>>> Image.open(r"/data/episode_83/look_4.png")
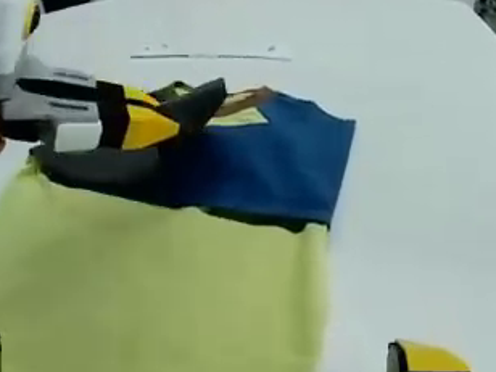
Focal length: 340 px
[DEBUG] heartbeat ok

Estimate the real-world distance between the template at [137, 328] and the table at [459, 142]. It comes to 14.2 inches.
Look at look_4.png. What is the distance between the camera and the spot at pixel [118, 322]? Around 8.2 inches.
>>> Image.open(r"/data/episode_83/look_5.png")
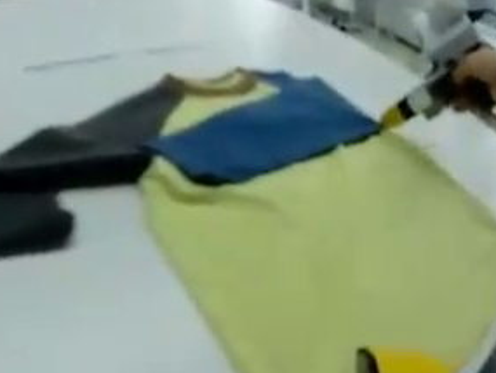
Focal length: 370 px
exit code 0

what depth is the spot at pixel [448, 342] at The camera is 9.3 inches from the spot at pixel [448, 342].
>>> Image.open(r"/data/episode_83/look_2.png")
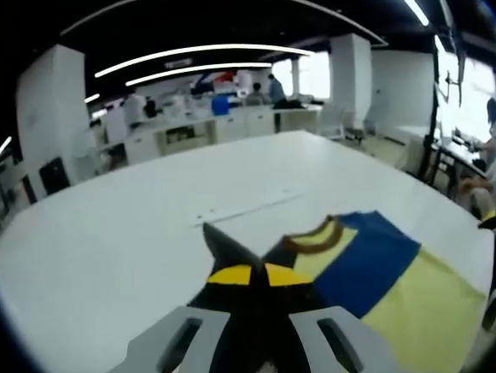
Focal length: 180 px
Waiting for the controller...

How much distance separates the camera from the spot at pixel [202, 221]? 15.2 inches from the camera.
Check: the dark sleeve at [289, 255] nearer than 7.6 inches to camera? No.
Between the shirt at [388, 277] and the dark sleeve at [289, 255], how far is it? It comes to 6.9 inches.
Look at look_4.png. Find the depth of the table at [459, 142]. The depth is 12.7 inches.
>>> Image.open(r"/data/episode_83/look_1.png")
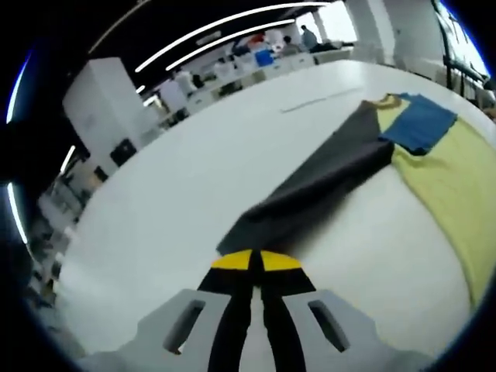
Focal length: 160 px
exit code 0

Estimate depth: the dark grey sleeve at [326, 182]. 6.4 inches or so.
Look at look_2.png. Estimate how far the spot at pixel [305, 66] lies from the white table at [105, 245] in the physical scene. The distance is about 244.2 inches.
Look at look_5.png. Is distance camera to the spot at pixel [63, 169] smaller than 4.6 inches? No.
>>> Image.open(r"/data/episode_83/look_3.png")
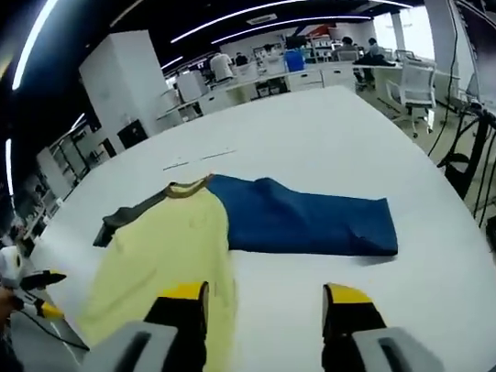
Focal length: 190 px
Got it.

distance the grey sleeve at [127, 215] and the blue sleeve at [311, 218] Roughly 17.7 inches in a straight line.
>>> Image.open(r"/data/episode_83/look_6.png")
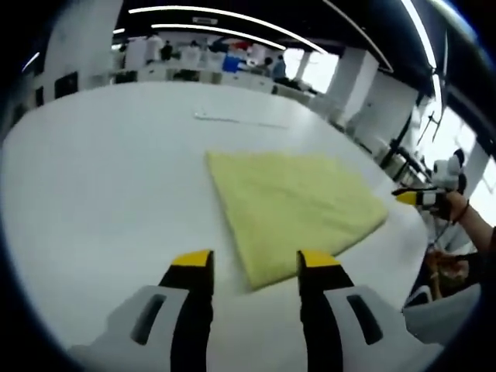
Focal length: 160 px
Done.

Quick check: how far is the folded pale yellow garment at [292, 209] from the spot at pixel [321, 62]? Roughly 236.4 inches.
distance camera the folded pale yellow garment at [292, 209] Roughly 9.0 inches.
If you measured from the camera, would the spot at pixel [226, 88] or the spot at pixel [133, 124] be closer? the spot at pixel [133, 124]
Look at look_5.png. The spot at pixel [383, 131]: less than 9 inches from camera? No.
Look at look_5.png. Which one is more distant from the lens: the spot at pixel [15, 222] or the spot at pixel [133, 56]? The spot at pixel [133, 56] is more distant.
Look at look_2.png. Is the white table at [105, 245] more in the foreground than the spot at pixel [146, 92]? Yes.
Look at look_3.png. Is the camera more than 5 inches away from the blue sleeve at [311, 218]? Yes.
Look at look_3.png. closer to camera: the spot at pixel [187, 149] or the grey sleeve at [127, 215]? The grey sleeve at [127, 215] is nearer the lens.
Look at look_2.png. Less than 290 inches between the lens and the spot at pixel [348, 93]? Yes.
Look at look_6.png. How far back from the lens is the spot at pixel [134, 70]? The camera is 49.9 inches from the spot at pixel [134, 70].
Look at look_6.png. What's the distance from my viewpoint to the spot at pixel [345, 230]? It's about 9.0 inches away.
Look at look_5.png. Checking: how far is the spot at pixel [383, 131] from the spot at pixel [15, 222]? roughly 16.6 inches
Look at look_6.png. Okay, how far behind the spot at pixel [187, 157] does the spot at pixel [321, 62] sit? Just about 150.9 inches.
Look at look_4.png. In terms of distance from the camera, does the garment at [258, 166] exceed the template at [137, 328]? Yes.
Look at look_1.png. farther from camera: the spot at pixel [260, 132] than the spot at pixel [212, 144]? No.
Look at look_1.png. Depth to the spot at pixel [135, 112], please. Approximately 79.3 inches.
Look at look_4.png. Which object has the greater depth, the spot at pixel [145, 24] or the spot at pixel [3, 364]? It would be the spot at pixel [145, 24].
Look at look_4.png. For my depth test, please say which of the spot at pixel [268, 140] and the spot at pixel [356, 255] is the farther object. The spot at pixel [268, 140] is more distant.
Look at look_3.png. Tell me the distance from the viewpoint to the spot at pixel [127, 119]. About 96.9 inches.
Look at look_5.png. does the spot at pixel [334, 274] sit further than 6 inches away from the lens Yes.
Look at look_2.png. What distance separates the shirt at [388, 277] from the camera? Around 7.7 inches.
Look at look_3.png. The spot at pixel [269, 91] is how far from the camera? Estimated at 171.1 inches.
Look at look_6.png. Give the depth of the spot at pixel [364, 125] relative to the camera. About 138.3 inches.
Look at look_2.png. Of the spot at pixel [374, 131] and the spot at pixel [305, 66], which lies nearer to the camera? It's the spot at pixel [374, 131].
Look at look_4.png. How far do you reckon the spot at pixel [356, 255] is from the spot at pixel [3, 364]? Somewhere around 10.9 inches.
